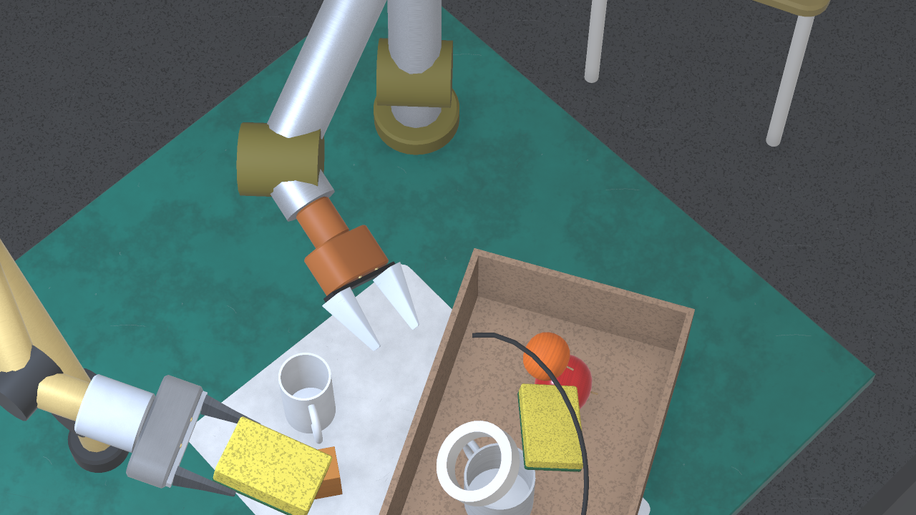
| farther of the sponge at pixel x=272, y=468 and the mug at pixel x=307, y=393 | The mug. |
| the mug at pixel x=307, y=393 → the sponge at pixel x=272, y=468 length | 0.4 meters. |
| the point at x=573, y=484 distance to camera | 2.5 meters. |
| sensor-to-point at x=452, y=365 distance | 2.6 meters. |
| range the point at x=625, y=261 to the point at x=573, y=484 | 0.3 meters. |
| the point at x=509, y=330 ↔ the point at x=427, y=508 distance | 0.3 meters. |
